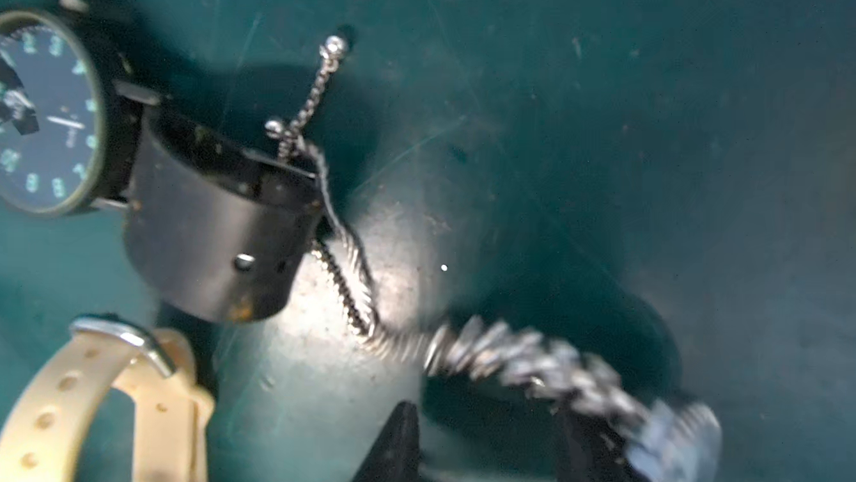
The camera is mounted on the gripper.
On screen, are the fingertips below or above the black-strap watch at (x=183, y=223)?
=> The fingertips appear below the black-strap watch at (x=183, y=223) in the image.
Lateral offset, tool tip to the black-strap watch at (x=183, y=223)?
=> Approximately 4.9cm left.
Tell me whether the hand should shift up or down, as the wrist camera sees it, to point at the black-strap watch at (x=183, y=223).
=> Up, toward the black-strap watch at (x=183, y=223).
